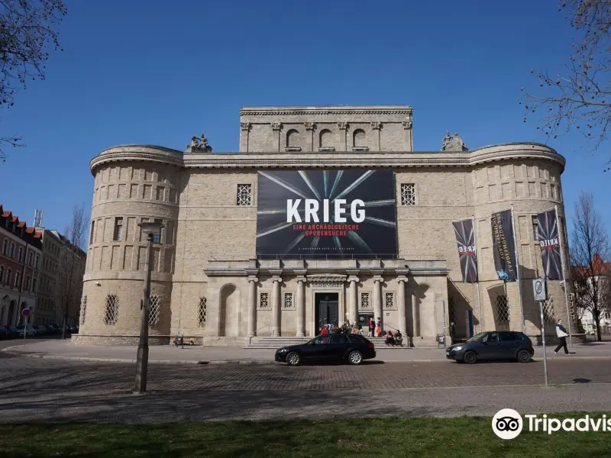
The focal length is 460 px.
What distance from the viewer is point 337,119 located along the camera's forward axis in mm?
46140

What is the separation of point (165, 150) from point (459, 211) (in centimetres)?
2582

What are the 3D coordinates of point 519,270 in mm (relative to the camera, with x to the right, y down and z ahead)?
(16664, 3231, 35586)

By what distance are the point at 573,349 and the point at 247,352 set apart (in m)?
21.5

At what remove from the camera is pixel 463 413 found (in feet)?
28.1

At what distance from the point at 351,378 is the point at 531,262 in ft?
87.6

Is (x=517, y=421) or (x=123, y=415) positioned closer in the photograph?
(x=517, y=421)

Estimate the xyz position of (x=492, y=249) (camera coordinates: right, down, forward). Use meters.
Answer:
(15.36, 1.72, 37.69)

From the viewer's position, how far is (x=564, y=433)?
22.1 feet

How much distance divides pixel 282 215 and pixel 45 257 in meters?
52.9

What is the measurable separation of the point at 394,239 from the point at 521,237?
10.1 metres

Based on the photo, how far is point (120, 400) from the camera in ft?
34.8

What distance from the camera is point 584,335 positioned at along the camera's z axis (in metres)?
35.7

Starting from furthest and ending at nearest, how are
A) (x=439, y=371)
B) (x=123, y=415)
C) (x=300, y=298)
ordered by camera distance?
(x=300, y=298), (x=439, y=371), (x=123, y=415)

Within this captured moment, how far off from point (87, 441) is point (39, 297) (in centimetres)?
7591

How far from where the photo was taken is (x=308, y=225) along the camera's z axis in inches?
1532

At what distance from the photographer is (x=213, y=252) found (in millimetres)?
39515

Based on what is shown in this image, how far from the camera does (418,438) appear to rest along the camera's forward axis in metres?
6.59

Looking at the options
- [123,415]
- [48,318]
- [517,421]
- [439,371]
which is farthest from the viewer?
[48,318]

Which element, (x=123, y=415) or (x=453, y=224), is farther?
(x=453, y=224)

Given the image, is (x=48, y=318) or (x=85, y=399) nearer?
(x=85, y=399)

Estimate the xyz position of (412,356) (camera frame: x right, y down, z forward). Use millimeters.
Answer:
(5687, 6818, 24584)

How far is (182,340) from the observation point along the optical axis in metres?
36.3
